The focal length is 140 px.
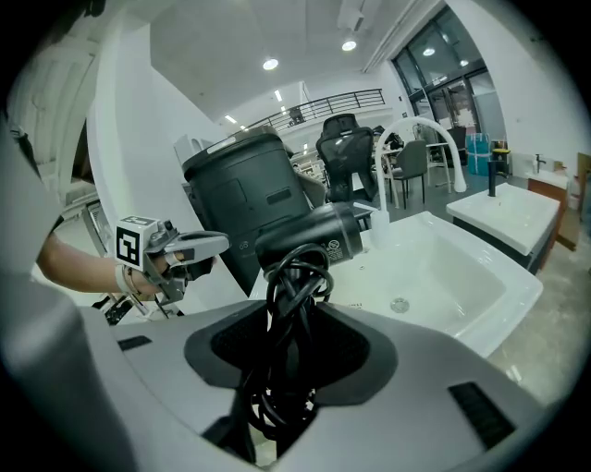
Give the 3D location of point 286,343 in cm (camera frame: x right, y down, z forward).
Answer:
(-0.7, 8.6, 9.6)

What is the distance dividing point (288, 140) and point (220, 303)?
19.202 ft

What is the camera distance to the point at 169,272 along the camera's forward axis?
191 mm

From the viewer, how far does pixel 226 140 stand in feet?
1.527

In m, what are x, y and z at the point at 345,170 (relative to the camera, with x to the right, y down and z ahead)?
(0.441, -0.579, 1.130)

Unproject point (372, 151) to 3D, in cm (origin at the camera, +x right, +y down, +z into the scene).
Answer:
(69.9, -76.6, 106.8)

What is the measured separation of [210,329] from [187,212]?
0.645m

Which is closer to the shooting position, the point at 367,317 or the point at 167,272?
the point at 367,317

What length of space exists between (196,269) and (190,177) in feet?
1.862

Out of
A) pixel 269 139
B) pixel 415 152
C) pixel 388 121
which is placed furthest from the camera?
pixel 388 121

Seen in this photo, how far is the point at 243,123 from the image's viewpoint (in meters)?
4.600

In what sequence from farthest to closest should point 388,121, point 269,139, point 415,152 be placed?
1. point 388,121
2. point 415,152
3. point 269,139

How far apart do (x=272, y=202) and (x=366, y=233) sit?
0.427 meters

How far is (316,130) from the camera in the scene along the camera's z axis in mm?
4539

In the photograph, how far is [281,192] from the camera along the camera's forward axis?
0.637 m

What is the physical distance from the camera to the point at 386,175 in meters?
1.630

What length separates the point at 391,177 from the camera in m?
1.491

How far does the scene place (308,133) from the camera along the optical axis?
4608mm

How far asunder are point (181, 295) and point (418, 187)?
116.00 inches

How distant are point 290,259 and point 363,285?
403 mm

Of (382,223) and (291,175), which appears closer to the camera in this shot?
(382,223)

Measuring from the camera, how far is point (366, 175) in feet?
3.769
